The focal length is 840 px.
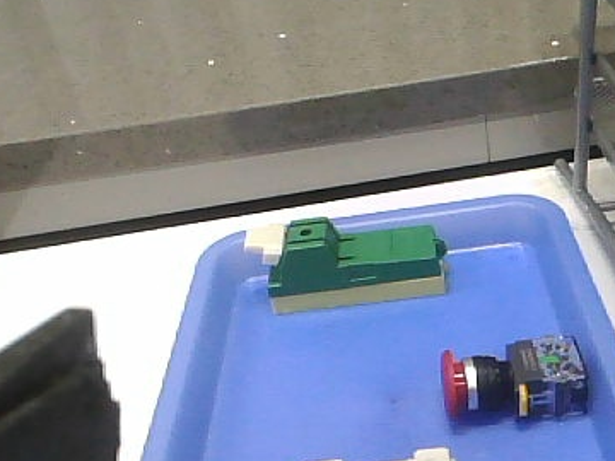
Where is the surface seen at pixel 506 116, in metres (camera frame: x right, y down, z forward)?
(0.159, -0.091, 0.657)

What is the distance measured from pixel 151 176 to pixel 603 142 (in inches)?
13.92

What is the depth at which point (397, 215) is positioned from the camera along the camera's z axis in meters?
0.598

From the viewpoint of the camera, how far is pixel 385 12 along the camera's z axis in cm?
78.0

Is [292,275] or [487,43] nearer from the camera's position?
[292,275]

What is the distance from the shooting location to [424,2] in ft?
2.575

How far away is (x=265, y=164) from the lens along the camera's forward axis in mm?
682

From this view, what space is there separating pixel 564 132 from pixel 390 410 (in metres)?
0.305

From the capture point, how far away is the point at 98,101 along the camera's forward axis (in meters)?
0.711

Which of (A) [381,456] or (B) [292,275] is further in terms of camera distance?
(B) [292,275]

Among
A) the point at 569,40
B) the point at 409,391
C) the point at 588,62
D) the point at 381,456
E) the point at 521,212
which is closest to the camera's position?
the point at 381,456

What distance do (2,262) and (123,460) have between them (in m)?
0.276

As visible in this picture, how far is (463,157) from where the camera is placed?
2.231ft

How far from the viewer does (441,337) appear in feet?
1.727

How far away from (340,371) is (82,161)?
0.953 feet

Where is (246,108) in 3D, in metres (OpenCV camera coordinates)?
(-0.047, -0.095, 0.652)

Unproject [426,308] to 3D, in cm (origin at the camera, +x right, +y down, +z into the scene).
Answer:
(7.8, 5.2, 55.2)

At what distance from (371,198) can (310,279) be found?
14.3 cm

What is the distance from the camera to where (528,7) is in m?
0.729

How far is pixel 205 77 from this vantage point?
0.719m

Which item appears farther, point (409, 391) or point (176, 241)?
point (176, 241)

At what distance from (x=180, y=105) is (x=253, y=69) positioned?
0.255ft

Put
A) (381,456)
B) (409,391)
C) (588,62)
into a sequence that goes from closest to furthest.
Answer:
1. (381,456)
2. (409,391)
3. (588,62)
